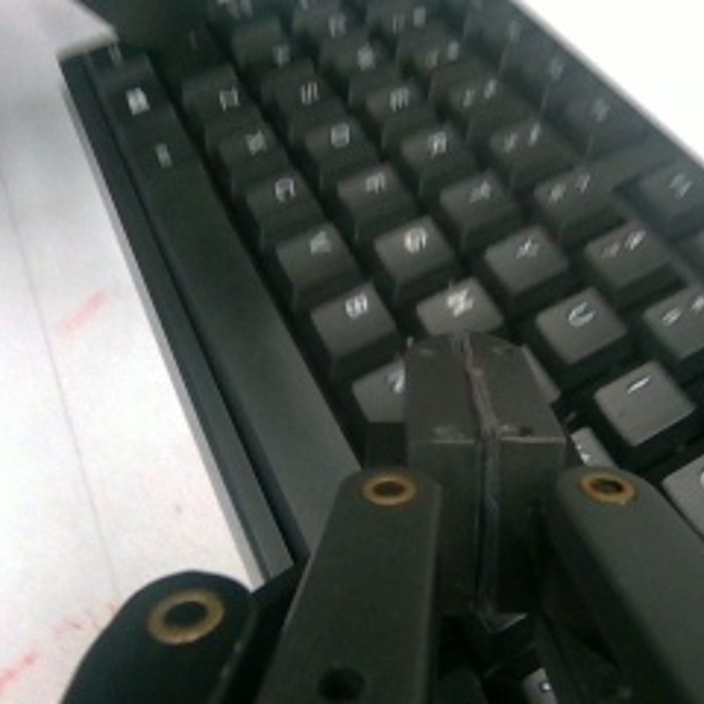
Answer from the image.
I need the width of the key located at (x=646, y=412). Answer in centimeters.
Approx. 1.6 cm
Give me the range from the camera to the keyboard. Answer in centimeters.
Approx. 14.7 cm
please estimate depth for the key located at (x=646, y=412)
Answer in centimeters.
Approx. 11.4 cm
